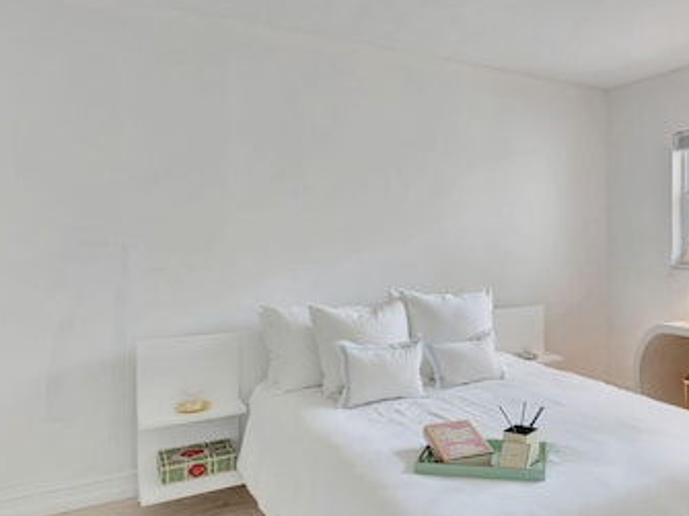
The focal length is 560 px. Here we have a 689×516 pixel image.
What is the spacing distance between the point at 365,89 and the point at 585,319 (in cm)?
229

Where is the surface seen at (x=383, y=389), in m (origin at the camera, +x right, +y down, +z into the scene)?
(0.19, 0.58, 2.50)

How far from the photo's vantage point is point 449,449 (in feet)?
5.90

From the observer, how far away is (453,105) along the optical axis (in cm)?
357

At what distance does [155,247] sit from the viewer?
3.02m

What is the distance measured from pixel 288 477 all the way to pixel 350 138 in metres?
1.89

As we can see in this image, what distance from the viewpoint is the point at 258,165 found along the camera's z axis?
10.4 ft

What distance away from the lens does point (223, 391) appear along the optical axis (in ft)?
9.93

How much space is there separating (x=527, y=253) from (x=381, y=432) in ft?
7.00

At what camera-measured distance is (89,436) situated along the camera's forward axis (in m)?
2.95

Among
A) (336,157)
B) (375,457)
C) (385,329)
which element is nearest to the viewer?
(375,457)

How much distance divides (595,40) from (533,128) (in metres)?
0.84

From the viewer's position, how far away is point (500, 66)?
3.62 metres

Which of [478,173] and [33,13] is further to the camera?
[478,173]

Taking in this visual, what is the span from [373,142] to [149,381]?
1721mm

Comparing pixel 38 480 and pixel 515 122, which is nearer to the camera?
pixel 38 480

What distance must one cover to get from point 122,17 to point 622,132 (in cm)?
322

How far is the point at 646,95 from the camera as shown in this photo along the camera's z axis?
3680mm

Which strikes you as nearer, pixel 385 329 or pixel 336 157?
pixel 385 329

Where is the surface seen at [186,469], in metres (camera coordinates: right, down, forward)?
(-0.68, 0.97, 2.79)

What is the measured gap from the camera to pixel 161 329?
302 centimetres

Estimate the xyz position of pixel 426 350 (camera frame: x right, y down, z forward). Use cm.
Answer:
(44, 47, 286)

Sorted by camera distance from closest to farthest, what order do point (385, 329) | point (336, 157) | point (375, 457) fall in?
point (375, 457) < point (385, 329) < point (336, 157)
